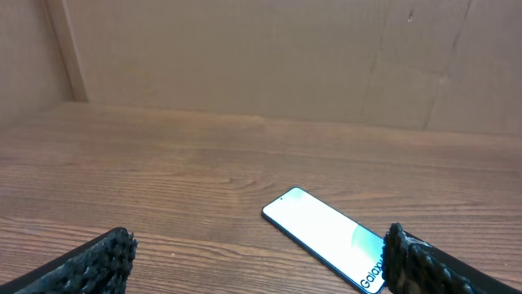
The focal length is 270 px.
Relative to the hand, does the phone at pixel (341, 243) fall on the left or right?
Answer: right
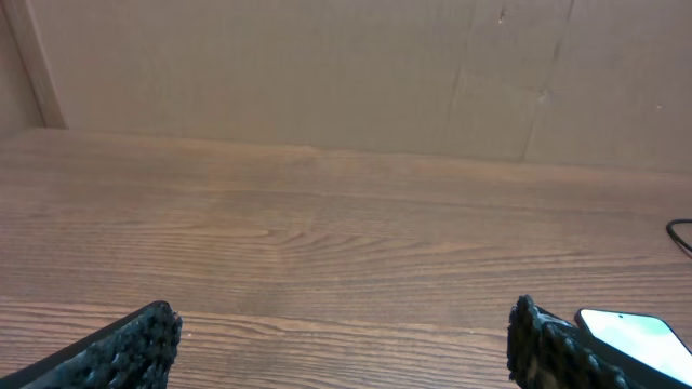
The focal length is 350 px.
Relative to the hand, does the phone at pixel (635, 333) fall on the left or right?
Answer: right
